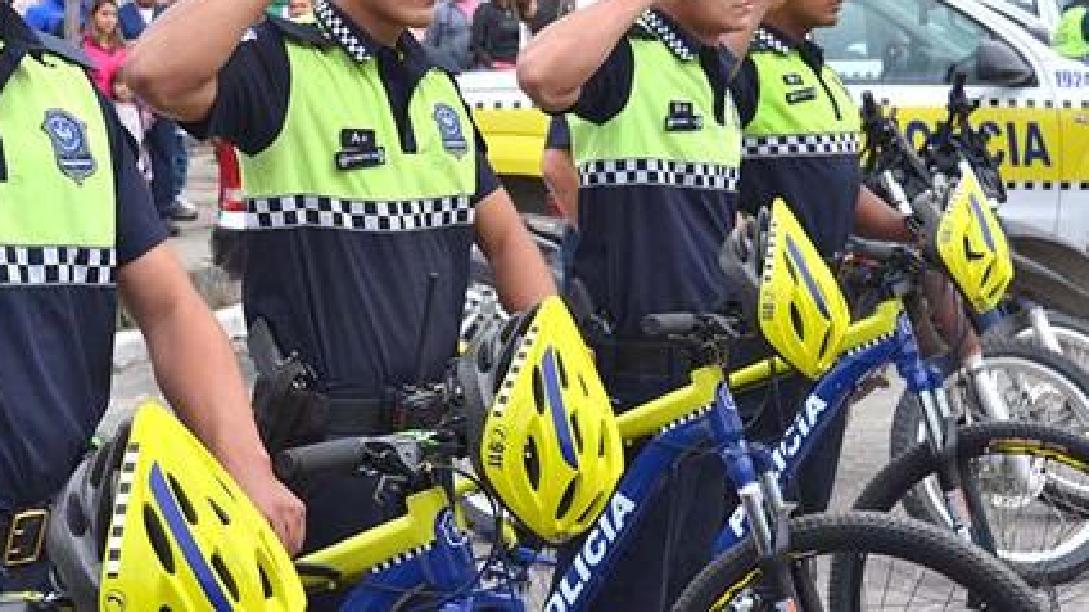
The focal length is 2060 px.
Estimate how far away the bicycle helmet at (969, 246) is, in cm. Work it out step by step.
Edges: (963, 162), (985, 313)
True span ~ 38.2 cm
Span in the image = sqrt((985 - 963)**2 + (313 - 162)**2) = 153 px
Depth = focal length * true span / span in the image = 2060 * 38.2 / 153 = 514.3 cm
